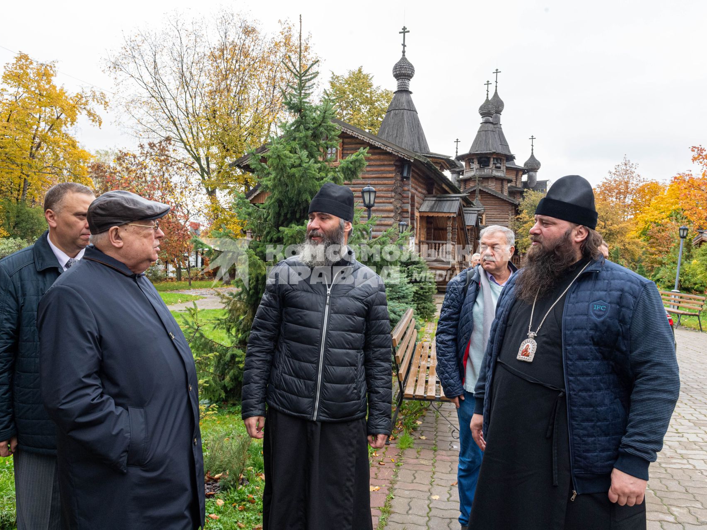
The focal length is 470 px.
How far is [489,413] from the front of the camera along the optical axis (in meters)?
2.62

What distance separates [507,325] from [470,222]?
2550 cm

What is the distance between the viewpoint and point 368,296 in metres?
2.89

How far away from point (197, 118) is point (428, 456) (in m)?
23.3

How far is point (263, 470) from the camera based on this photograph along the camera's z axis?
407cm

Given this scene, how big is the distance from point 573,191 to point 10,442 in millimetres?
3013

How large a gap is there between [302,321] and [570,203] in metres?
1.58

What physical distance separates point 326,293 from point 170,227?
25.0 m

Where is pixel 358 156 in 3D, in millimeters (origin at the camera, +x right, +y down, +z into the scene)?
(49, -1167, 5090)

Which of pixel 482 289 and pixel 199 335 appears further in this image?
pixel 199 335

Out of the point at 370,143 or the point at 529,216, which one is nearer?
the point at 370,143

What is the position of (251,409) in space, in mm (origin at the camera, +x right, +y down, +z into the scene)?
(-610, 867, 2826)

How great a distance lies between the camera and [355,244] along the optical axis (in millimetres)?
5309

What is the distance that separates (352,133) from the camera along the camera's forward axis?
56.9ft

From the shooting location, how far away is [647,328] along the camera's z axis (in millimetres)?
2074

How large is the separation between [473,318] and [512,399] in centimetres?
118

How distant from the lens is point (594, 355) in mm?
2149

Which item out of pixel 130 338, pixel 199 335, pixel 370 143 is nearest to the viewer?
pixel 130 338

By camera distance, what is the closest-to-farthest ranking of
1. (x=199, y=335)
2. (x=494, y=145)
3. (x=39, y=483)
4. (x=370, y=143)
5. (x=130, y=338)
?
(x=130, y=338)
(x=39, y=483)
(x=199, y=335)
(x=370, y=143)
(x=494, y=145)

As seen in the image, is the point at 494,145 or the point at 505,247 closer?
the point at 505,247

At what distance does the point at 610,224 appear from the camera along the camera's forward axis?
35.9m

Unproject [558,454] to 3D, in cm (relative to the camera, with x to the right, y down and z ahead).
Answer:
(94, 87, 216)

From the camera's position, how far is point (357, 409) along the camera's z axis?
278cm
